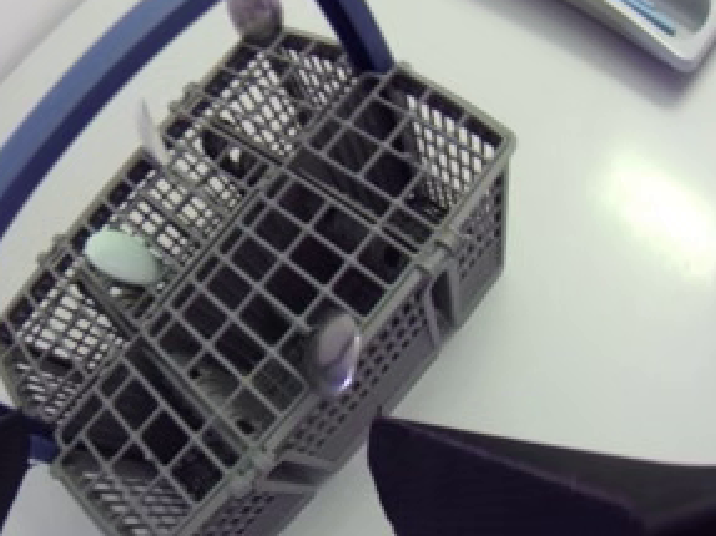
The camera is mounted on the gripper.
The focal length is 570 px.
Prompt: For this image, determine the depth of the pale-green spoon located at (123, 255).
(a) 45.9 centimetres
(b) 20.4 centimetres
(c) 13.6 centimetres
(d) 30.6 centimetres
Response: b

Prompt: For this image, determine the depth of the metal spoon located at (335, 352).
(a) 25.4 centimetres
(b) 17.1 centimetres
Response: b

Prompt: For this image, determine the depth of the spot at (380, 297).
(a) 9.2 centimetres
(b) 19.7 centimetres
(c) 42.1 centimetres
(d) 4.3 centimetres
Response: b

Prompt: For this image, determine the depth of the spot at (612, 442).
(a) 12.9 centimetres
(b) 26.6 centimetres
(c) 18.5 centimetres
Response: b

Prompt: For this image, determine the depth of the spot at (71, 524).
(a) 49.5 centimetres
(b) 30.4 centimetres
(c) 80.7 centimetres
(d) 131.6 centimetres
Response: b

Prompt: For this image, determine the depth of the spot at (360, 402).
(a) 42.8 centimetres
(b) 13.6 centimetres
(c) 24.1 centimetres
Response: c

